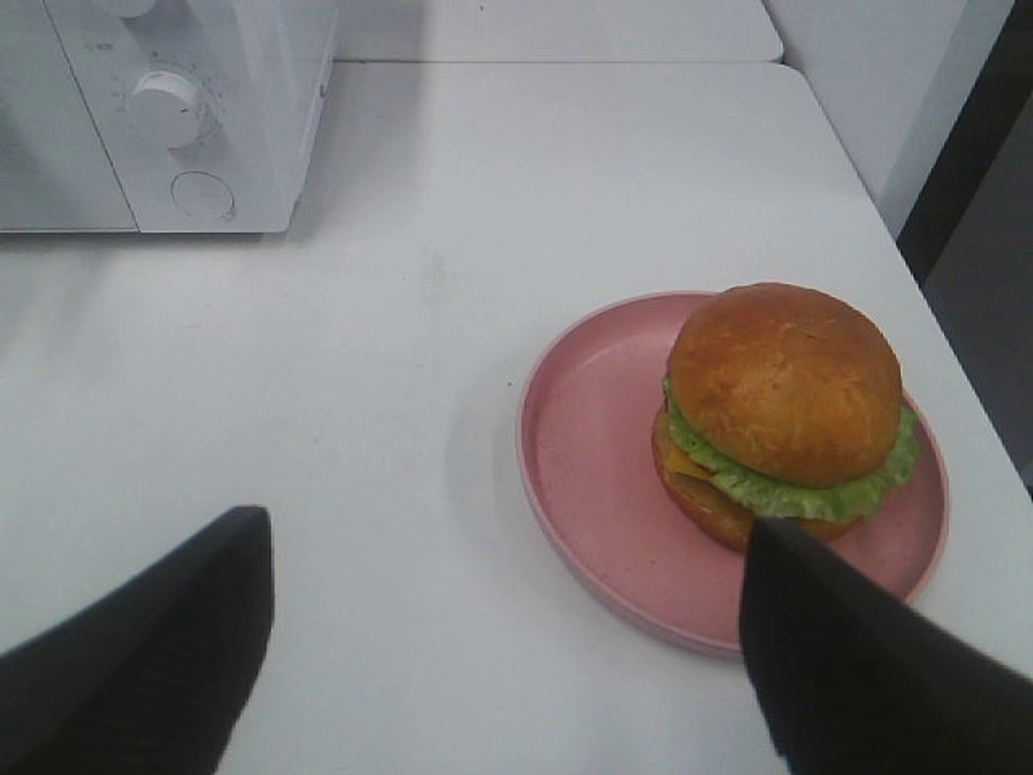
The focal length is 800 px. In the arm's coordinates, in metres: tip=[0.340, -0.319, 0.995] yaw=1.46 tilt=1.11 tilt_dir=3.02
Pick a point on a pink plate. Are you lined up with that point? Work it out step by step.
Pink plate: at (599, 470)
Where the gripper would land if it went straight down: below the image
Error right in the image ≈ 0.055 m
Error up in the image ≈ 0.180 m
Image right, in the arm's axes = (cos(yaw), sin(yaw)) = (cos(1.46), sin(1.46)) = (0.111, 0.994)
Image up, in the arm's axes = (-sin(yaw), cos(yaw)) = (-0.994, 0.111)
Move = error right × image right + error up × image up = 0.055 × (0.111, 0.994) + 0.180 × (-0.994, 0.111) = (-0.173, 0.075) m
Goal = tip + move = (0.340, -0.319) + (-0.173, 0.075) = (0.167, -0.244) m
Length of the move = √((-0.173)² + 0.075²) = 0.189 m
Lined up (within 0.02 m)? 0.189 ≥ 0.02, so no
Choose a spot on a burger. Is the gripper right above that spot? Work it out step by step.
Burger: at (785, 407)
Where the gripper would land if it went straight down: below the image
Error right in the image ≈ 0.120 m
Error up in the image ≈ 0.152 m
Image right, in the arm's axes = (cos(yaw), sin(yaw)) = (cos(1.46), sin(1.46)) = (0.111, 0.994)
Image up, in the arm's axes = (-sin(yaw), cos(yaw)) = (-0.994, 0.111)
Move = error right × image right + error up × image up = 0.120 × (0.111, 0.994) + 0.152 × (-0.994, 0.111) = (-0.138, 0.136) m
Goal = tip + move = (0.340, -0.319) + (-0.138, 0.136) = (0.202, -0.183) m
Length of the move = √((-0.138)² + 0.136²) = 0.194 m
Lined up (within 0.02 m)? 0.194 ≥ 0.02, so no
